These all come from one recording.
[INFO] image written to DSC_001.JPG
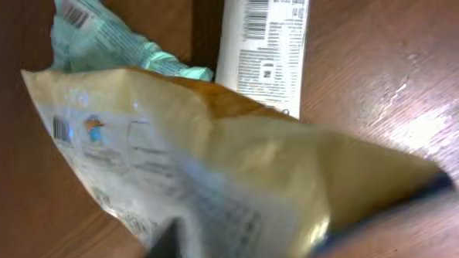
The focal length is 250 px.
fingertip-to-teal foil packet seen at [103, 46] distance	6.0 inches
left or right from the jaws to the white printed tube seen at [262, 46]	right
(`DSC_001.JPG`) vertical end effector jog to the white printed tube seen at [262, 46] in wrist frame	2.3 inches up
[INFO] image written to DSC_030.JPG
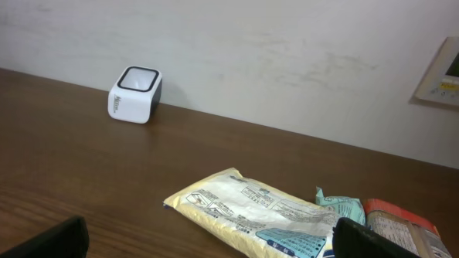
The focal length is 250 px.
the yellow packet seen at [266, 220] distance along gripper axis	6.0 inches
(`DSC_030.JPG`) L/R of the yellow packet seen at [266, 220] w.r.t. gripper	right
